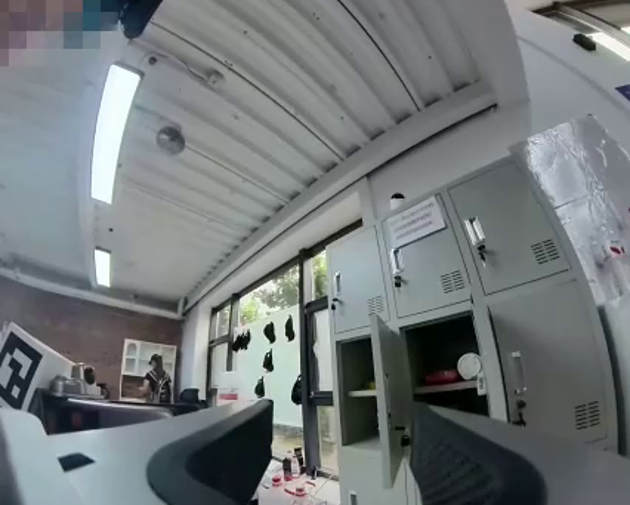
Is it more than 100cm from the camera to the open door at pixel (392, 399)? no
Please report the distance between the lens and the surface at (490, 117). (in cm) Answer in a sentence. The z-distance from the camera to the surface at (490, 117) is 114.8cm.
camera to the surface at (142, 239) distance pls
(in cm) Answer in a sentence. From where the picture was taken, the surface at (142, 239) is about 265.4cm away.
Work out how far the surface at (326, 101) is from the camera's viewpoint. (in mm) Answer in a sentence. The surface at (326, 101) lies at roughly 1489mm from the camera.
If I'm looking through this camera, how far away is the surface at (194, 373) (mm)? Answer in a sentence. The surface at (194, 373) has a depth from the camera of 3293mm.
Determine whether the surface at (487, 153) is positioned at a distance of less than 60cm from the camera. no
